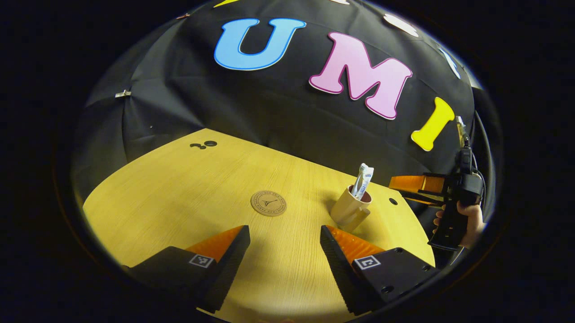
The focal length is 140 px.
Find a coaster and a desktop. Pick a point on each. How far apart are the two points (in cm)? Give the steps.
Coaster: at (269, 203), depth ≈ 32.4 cm
Desktop: at (179, 189), depth ≈ 25.9 cm
Gap in the image plane ≈ 21.0 cm
Depth gap = 32.4 − 25.9 = 6.5 cm
Distance = √(gap in the image plane² + depth gap²) = √(21.0² + 6.5²) = 22.0 cm
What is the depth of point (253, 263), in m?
0.180
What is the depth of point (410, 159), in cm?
48.9
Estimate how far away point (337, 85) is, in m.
0.388
